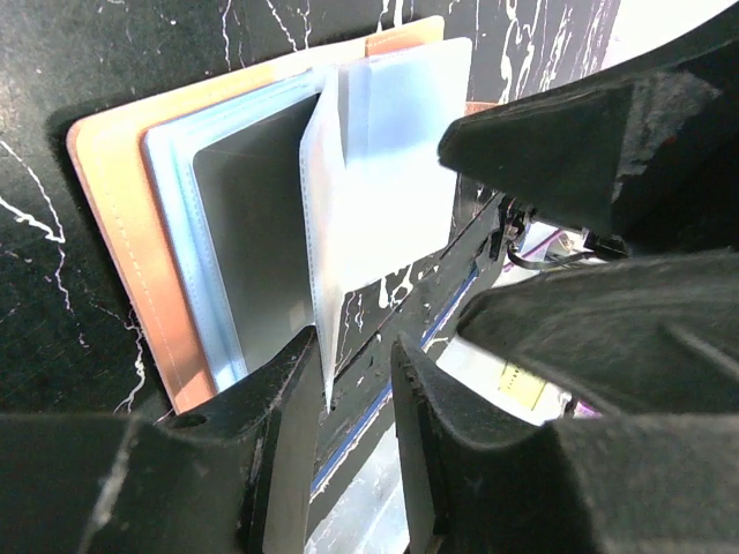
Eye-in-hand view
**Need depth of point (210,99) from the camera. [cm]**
~10.8 centimeters

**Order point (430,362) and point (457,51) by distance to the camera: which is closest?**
Point (430,362)

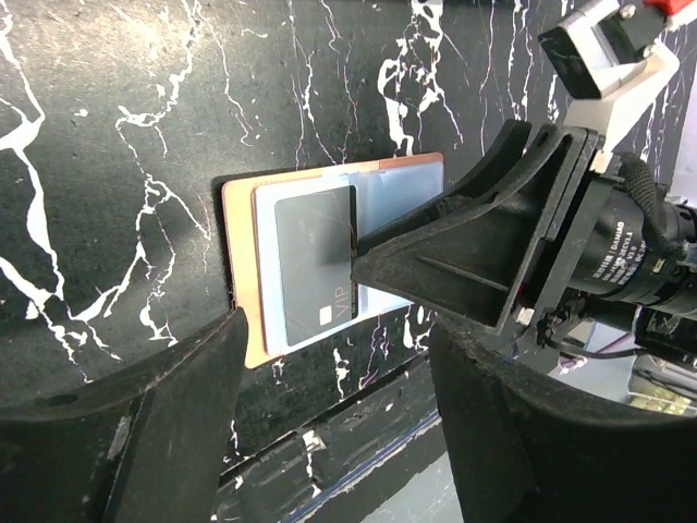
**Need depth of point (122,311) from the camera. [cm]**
~19.5 centimeters

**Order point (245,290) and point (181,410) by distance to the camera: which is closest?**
Point (181,410)

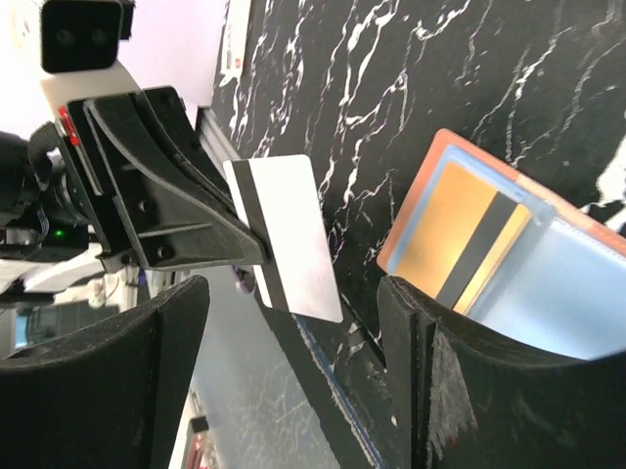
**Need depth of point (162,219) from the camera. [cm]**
~22.4 centimeters

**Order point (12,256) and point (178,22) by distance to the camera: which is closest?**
Point (12,256)

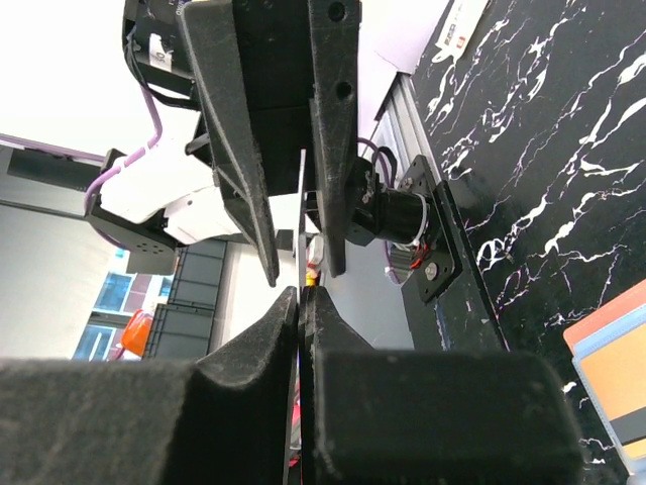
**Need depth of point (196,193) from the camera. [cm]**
~46.0 centimeters

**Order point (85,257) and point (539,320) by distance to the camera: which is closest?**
Point (539,320)

